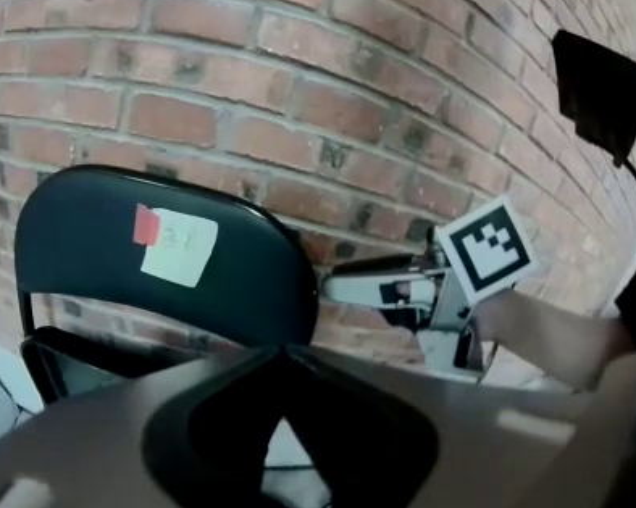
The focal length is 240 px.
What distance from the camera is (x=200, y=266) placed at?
0.830ft

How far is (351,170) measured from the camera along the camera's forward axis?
0.290 metres

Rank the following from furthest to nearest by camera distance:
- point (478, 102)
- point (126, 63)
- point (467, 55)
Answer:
1. point (478, 102)
2. point (467, 55)
3. point (126, 63)

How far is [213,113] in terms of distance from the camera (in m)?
0.220

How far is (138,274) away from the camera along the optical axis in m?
0.239

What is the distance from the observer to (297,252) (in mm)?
280

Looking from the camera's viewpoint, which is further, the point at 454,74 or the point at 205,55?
the point at 454,74

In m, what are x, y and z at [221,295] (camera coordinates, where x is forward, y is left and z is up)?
(0.278, 0.114, -0.053)

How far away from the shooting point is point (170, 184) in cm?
22.3

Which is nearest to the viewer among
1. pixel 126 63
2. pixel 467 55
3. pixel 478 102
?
pixel 126 63

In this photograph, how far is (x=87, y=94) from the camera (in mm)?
165

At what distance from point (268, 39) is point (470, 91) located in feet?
0.872

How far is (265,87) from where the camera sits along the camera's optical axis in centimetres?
21.9

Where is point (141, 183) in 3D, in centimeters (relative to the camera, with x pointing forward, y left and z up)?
(21.1, 18.8, 7.4)

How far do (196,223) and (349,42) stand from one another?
0.261m

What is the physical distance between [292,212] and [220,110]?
15.0 centimetres

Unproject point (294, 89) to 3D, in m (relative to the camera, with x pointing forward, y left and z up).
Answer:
(0.226, 0.020, 0.176)

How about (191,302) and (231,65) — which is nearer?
(231,65)

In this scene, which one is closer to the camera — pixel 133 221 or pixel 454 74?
pixel 133 221

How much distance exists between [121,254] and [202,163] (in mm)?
143

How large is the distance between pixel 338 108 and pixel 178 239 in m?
0.232

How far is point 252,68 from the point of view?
205 millimetres

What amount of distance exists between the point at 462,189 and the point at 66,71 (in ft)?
1.808
